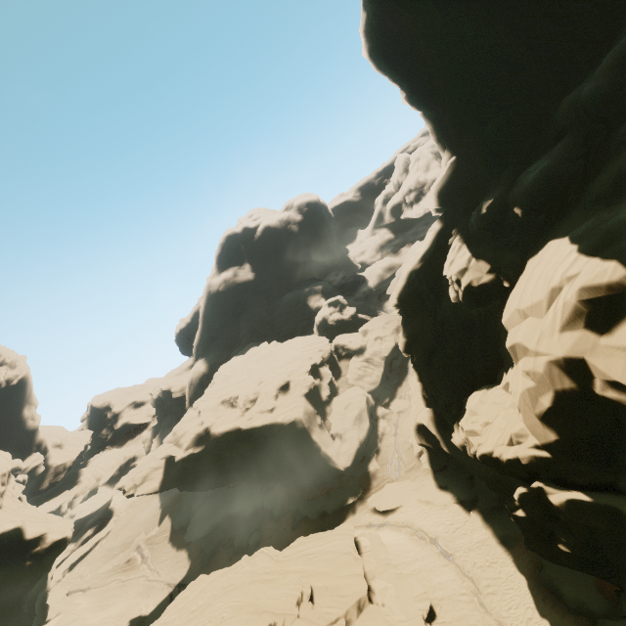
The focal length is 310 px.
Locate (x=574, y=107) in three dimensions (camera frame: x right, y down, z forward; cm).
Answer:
(1262, -993, 1510)

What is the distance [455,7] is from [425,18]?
6.15ft

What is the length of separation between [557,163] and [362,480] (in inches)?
1321

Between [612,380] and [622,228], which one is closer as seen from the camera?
[612,380]

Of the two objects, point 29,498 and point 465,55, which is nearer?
point 465,55

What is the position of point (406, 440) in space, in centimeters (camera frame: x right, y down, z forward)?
(1105, 1510, 3703)

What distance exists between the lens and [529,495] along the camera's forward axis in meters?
14.3

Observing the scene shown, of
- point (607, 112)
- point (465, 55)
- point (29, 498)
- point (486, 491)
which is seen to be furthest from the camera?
point (29, 498)

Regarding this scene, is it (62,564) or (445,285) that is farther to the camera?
(62,564)

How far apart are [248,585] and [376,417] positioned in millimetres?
25575

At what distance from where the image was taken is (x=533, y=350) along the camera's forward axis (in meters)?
13.5

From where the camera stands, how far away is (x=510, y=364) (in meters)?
17.7

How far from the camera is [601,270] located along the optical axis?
11352mm

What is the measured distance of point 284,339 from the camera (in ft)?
228

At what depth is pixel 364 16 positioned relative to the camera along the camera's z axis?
66.7 ft

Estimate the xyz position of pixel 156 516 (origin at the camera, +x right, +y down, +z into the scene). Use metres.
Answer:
(-30.66, 39.83, 61.12)

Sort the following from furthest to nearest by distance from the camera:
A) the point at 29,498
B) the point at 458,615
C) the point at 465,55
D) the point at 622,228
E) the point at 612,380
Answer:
the point at 29,498
the point at 458,615
the point at 465,55
the point at 622,228
the point at 612,380

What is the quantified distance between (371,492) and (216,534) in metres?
29.8

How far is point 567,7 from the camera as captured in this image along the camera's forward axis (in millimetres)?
14703

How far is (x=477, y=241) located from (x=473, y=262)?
1.94 m

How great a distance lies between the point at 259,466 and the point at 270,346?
23.7 metres

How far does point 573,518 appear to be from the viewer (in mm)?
12547

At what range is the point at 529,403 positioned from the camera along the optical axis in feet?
46.3
